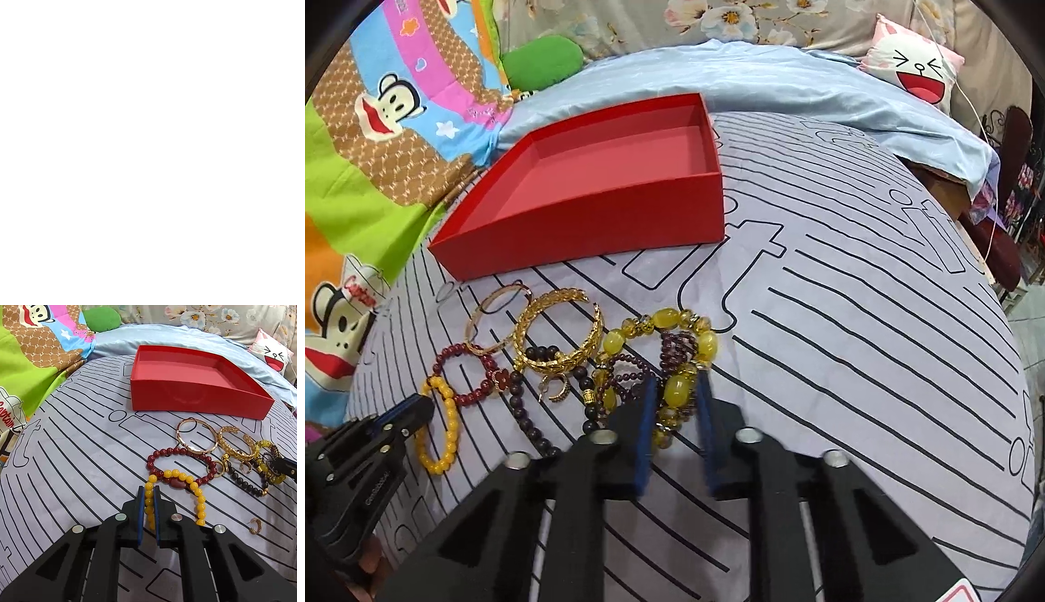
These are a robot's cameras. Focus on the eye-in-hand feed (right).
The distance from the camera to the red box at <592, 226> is 0.169 m.
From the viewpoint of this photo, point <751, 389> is 0.129 m away.
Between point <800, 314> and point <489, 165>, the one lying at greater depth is point <489, 165>.
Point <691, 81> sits 0.390 m from the camera.
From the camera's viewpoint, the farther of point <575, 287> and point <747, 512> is point <575, 287>.
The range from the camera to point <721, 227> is 0.171 m.
